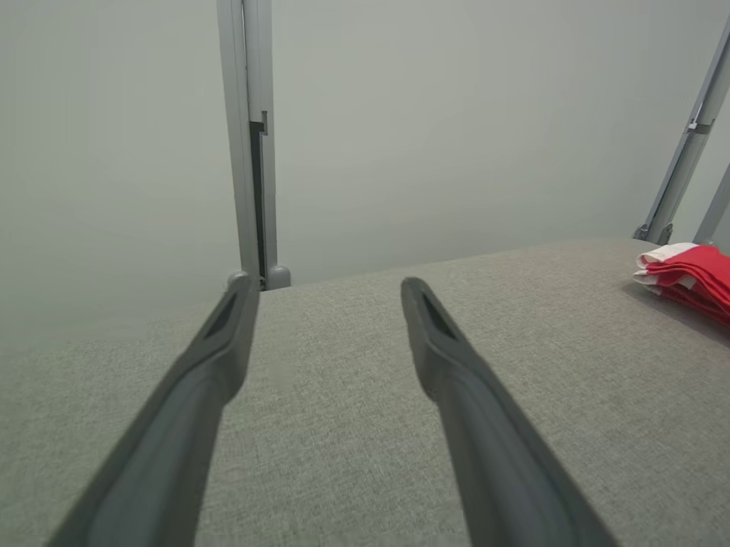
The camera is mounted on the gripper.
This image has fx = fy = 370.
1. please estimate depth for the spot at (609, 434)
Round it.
23cm.
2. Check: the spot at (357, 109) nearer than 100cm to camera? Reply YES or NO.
YES.
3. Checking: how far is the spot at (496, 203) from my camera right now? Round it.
79cm.
